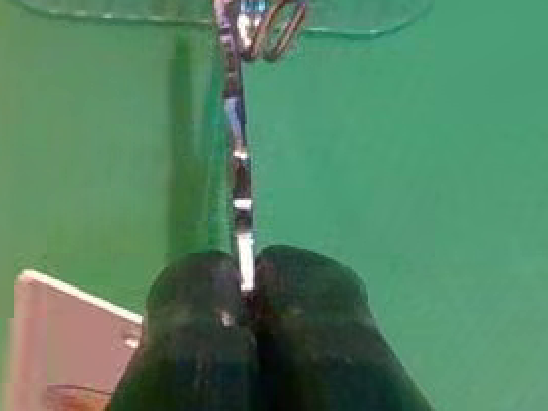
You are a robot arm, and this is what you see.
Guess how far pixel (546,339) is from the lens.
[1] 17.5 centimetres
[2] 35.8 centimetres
[1]
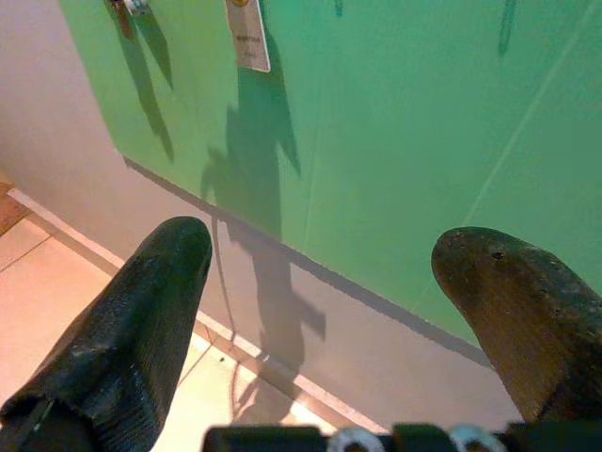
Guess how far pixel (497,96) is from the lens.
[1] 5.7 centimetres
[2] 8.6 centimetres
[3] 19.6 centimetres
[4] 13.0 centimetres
[3]
